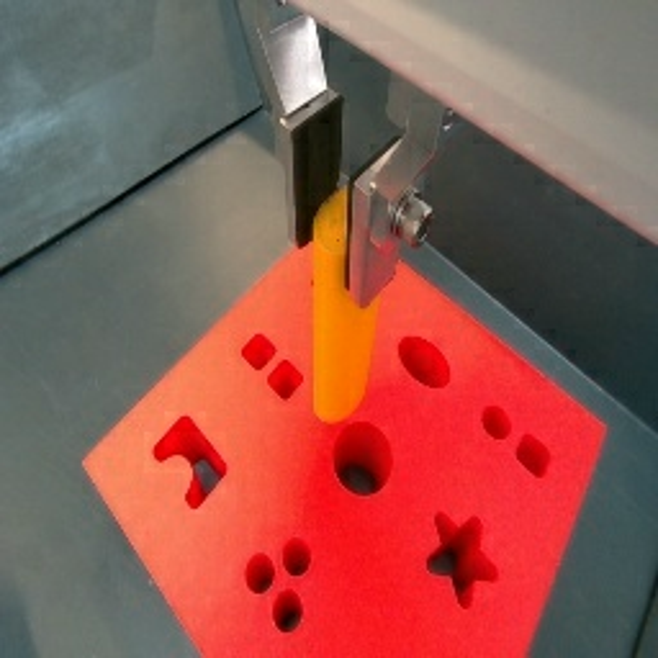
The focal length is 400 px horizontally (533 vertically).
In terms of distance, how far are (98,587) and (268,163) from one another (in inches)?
13.14

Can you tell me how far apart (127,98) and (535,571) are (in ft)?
1.522

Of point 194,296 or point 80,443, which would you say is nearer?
point 80,443

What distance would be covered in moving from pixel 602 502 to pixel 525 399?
0.090 metres

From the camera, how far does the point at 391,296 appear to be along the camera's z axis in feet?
0.970

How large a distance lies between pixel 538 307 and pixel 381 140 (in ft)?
0.604

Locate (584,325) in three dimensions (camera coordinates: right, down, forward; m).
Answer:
(0.209, -0.002, 0.316)

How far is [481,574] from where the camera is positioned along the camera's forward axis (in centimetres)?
22.2

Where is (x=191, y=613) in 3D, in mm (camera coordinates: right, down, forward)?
(-65, 107, 199)

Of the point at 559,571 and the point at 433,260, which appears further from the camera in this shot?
the point at 433,260

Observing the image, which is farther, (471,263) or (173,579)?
(471,263)

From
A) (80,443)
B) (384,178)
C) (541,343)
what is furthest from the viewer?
(541,343)

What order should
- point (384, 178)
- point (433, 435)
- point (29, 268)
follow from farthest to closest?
1. point (29, 268)
2. point (433, 435)
3. point (384, 178)

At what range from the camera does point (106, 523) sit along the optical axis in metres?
0.265

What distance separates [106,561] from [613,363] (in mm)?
381

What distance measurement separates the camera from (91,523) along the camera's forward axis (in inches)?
10.44

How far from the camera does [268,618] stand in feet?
0.652

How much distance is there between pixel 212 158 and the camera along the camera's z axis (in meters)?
0.444

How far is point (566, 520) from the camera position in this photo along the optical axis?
0.225 m

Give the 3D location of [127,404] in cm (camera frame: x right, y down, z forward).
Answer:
(-14.9, 4.4, 30.5)

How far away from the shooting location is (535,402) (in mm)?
259

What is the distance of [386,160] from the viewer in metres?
0.112

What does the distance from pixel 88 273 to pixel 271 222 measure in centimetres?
17.2
